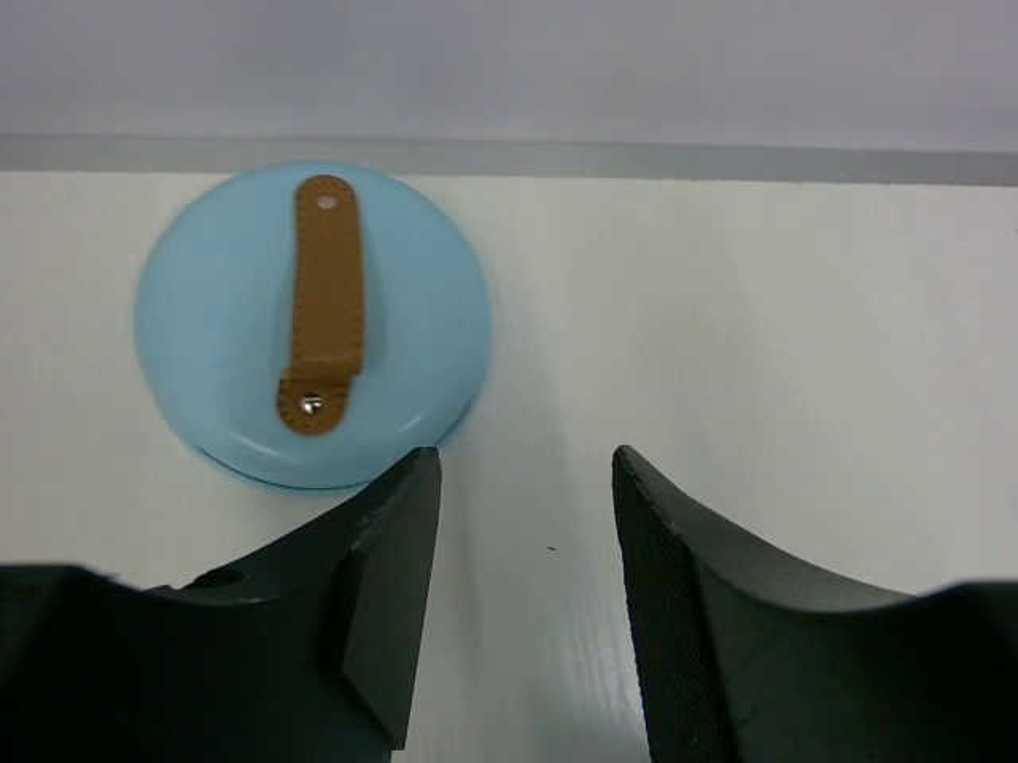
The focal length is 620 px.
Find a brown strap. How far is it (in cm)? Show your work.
Location: (326, 340)
Endpoints: (293, 303), (363, 309)
Size in pixels = √((363 - 293)² + (309 - 303)²) = 70 px
Actual size ≈ 2.0 cm
Distance from the camera = focal length · actual size / size in pixels = 620 · 2.0 / 70 = 17.7 cm
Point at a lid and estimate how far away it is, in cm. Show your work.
Location: (213, 309)
Endpoints: (135, 325), (489, 325)
Size in pixels = 489 - 135 = 354 px
Actual size ≈ 10.5 cm
Distance from the camera = focal length · actual size / size in pixels = 620 · 10.5 / 354 = 18.4 cm
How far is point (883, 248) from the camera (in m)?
0.27
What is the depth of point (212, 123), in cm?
22.5
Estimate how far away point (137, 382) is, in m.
0.19
